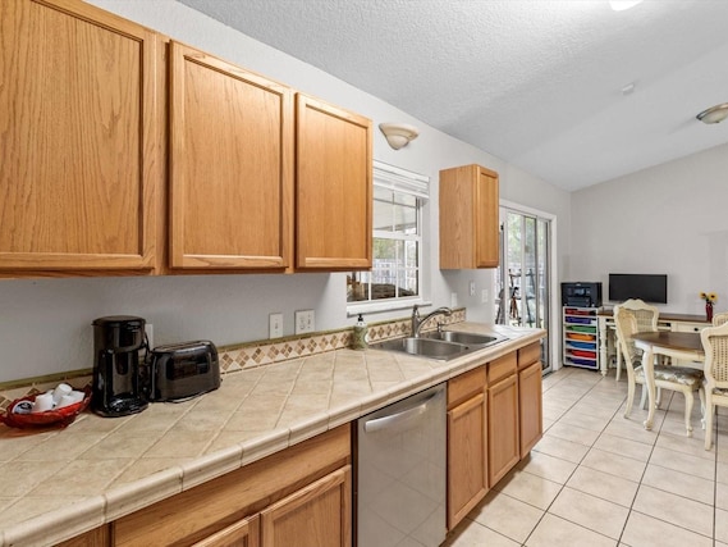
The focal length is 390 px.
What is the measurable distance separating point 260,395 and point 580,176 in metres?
4.95

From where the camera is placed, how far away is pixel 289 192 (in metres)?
1.55

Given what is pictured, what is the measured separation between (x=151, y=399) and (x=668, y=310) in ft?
18.9

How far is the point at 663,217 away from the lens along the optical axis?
16.0ft

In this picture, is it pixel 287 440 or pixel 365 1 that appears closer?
pixel 287 440

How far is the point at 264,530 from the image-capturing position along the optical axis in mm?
1080

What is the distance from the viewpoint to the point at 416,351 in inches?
97.5

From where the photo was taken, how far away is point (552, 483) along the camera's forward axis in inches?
94.7

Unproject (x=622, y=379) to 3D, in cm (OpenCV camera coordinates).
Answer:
(312, 128, 464)

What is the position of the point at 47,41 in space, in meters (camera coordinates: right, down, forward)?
(-0.82, -0.60, 1.01)

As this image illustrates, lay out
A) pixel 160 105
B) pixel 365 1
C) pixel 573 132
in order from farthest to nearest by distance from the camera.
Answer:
pixel 573 132 → pixel 365 1 → pixel 160 105

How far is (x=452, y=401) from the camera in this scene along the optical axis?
5.97 ft

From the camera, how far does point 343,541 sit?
4.28 feet

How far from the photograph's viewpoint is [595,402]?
3.82 metres

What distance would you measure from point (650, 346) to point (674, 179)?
2.89 metres

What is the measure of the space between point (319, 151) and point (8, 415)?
1.34m

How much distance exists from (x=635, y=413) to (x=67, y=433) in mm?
4197

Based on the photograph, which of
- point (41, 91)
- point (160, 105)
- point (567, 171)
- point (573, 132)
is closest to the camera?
point (41, 91)

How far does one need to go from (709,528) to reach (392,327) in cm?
194

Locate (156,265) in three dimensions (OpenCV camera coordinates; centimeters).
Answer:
(-65, -2, 122)

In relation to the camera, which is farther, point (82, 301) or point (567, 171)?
point (567, 171)

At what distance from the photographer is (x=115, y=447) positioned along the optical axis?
3.26 feet

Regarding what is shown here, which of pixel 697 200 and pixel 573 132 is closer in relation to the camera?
pixel 573 132
